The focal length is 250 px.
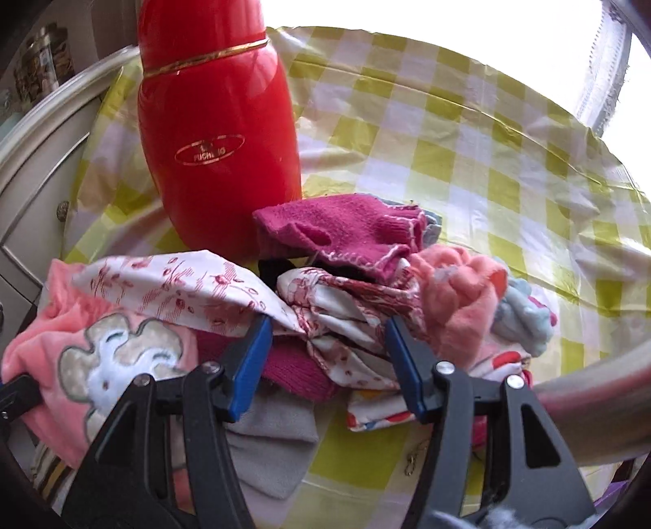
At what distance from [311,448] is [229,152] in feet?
0.690

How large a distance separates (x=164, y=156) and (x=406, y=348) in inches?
7.35

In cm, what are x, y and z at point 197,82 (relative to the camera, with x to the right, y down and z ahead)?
(-8.3, -10.9, 11.4)

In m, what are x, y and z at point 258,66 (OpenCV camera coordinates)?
(-0.049, -0.131, 0.133)

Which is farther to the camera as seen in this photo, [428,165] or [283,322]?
[428,165]

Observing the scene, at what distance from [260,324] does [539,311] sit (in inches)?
6.53

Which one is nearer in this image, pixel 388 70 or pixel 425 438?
pixel 425 438

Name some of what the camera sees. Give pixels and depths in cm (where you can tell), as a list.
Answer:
- steel flask (589, 386)
- red flask (216, 134): 13.9 cm

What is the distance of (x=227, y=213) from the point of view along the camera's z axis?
0.593 ft

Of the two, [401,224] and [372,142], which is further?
[372,142]

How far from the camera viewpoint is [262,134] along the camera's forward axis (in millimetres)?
160

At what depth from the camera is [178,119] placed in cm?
12.4

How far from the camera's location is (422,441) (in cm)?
13.7

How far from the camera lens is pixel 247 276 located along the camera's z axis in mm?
120

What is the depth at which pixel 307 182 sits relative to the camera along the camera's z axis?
29.1 centimetres

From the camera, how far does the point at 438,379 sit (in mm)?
69

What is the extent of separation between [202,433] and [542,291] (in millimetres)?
336

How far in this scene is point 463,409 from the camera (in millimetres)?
53
